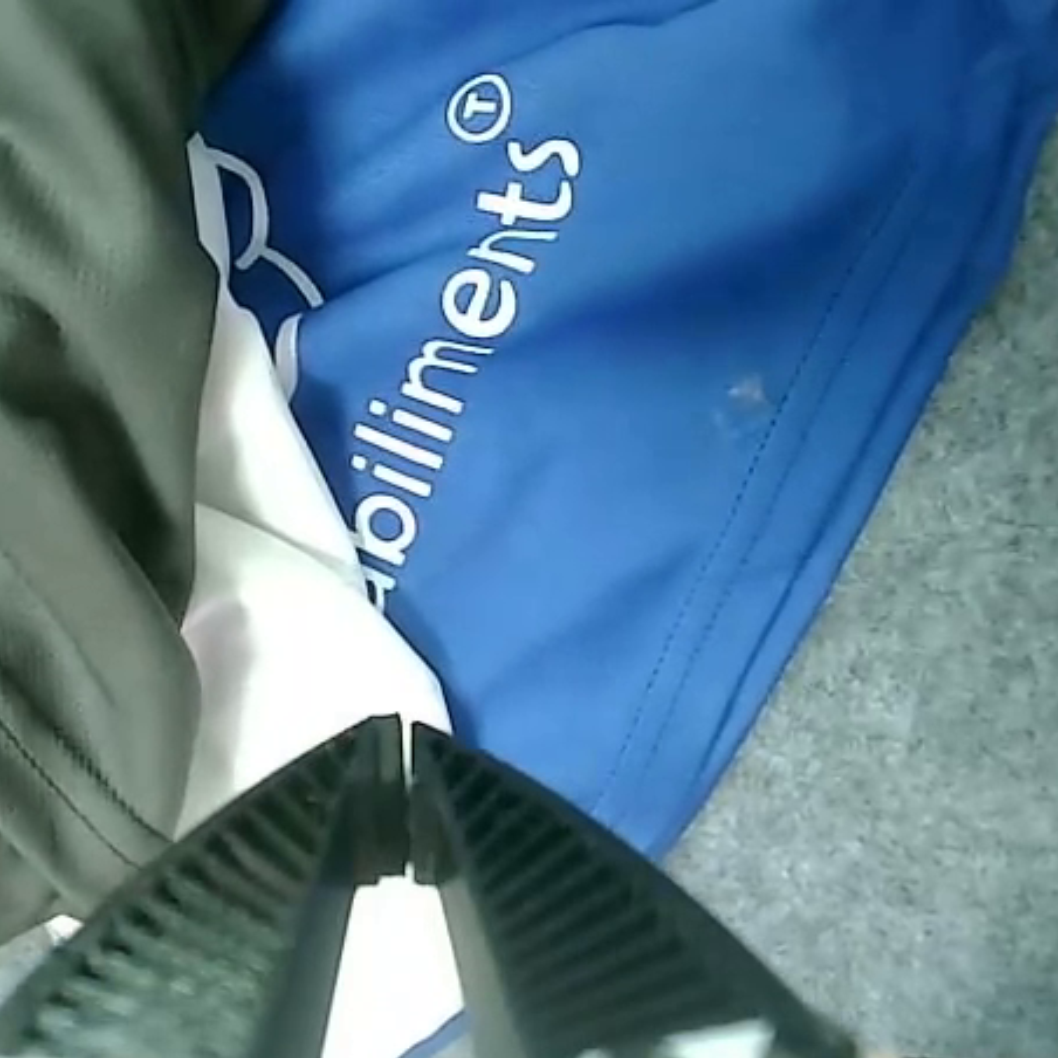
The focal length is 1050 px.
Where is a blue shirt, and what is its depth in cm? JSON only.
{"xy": [656, 354], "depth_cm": 19.9}
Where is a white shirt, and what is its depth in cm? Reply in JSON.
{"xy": [270, 635], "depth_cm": 21.2}
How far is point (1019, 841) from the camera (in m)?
0.214
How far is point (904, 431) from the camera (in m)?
0.199
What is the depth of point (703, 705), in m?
0.214
